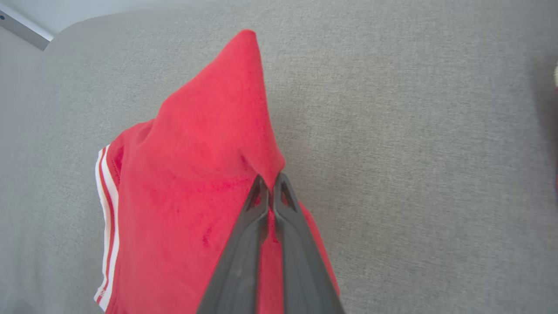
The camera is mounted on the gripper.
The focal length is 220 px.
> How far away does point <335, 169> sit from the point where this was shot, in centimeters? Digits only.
17.2
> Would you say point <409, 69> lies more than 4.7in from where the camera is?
yes
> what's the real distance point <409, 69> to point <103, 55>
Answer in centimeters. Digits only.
40.0
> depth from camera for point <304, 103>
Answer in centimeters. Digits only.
19.5
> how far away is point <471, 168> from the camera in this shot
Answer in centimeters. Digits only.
15.1
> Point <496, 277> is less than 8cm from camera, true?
no
